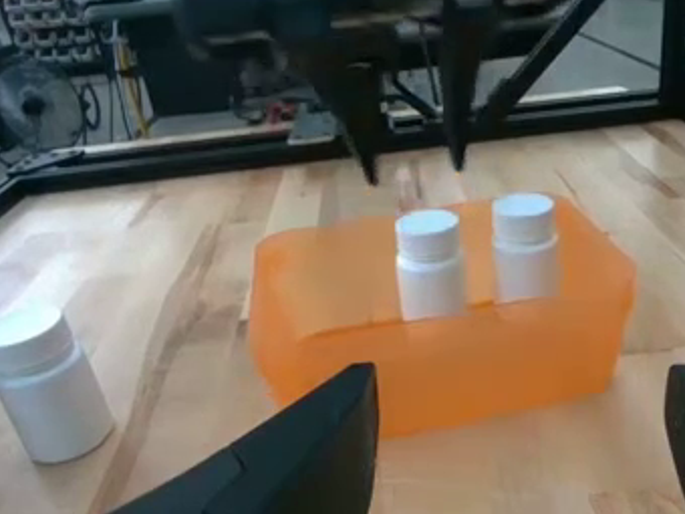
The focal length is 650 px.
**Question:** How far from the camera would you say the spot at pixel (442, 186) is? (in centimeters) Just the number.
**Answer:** 63.8

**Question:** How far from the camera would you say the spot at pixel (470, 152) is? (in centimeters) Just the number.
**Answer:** 72.0

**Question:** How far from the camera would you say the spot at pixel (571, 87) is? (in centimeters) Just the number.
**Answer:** 81.0

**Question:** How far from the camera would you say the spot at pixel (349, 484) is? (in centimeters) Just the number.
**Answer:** 8.7

